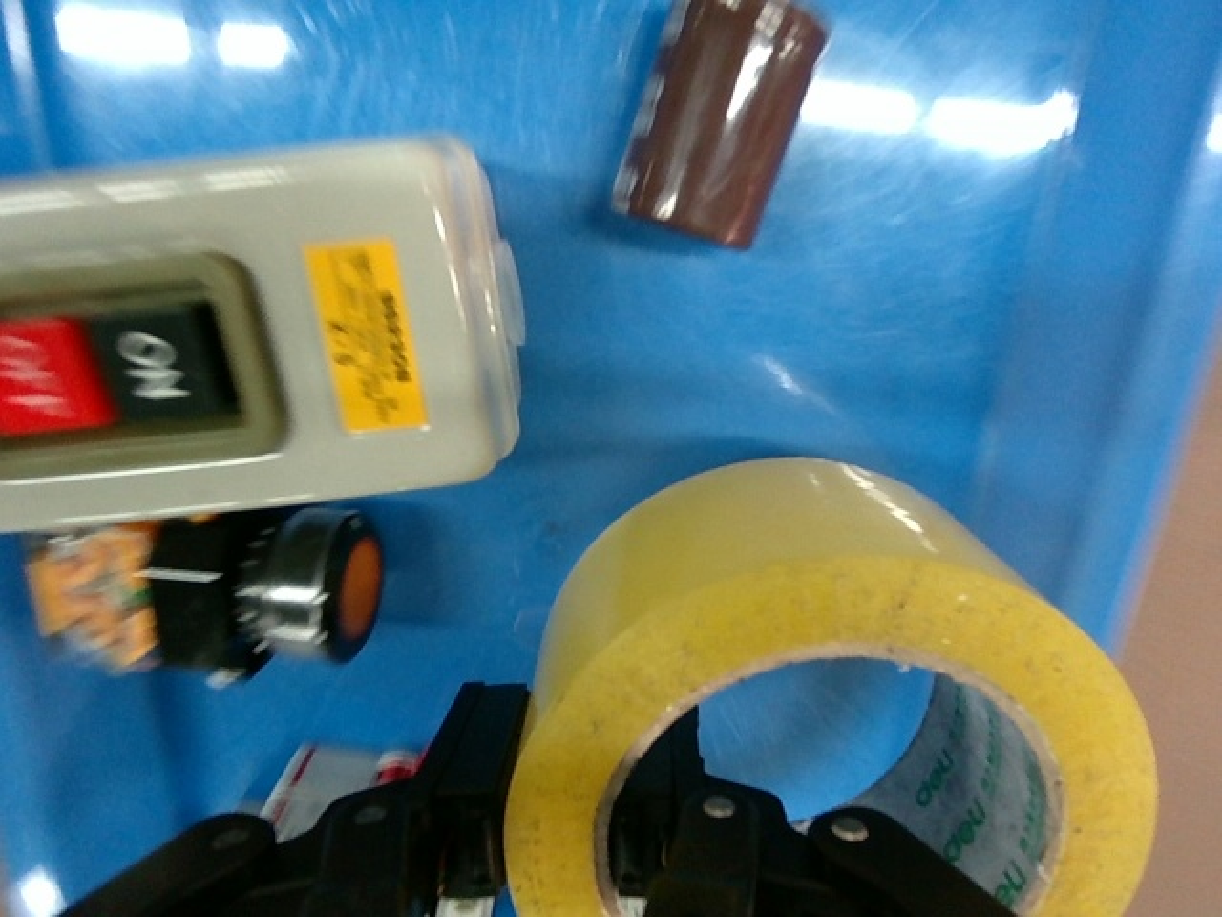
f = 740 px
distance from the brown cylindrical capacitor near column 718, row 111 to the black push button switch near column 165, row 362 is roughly 102 mm
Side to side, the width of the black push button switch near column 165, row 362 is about 19 mm.
